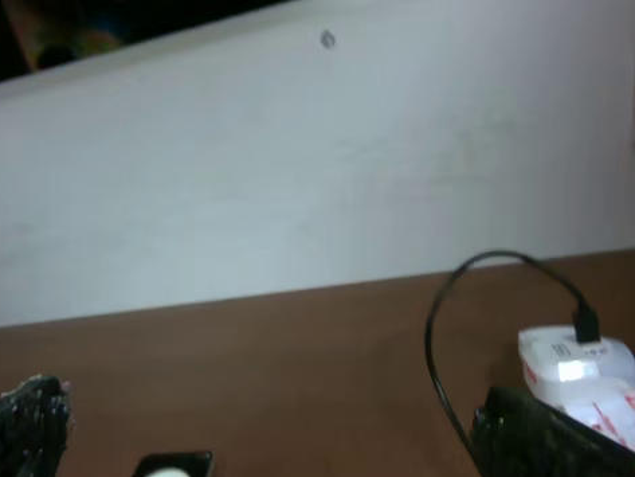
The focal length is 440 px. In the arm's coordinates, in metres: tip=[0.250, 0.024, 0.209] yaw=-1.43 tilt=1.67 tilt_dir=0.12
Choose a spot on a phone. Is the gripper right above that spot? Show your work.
Phone: at (192, 465)
Going straight down, the gripper lands: below the image
Error right in the image ≈ -0.126 m
Error up in the image ≈ 0.215 m
Image right, in the arm's axes = (cos(yaw), sin(yaw)) = (cos(-1.43), sin(-1.43)) = (0.140, -0.990)
Image up, in the arm's axes = (-sin(yaw), cos(yaw)) = (0.990, 0.140)
Move = error right × image right + error up × image up = -0.126 × (0.140, -0.990) + 0.215 × (0.990, 0.140) = (0.195, 0.155) m
Target = tip + move = (0.250, 0.024) + (0.195, 0.155) = (0.445, 0.179) m
Length of the move = √(0.195² + 0.155²) = 0.249 m
Lined up (within 0.02 m)? 0.249 ≥ 0.02, so no
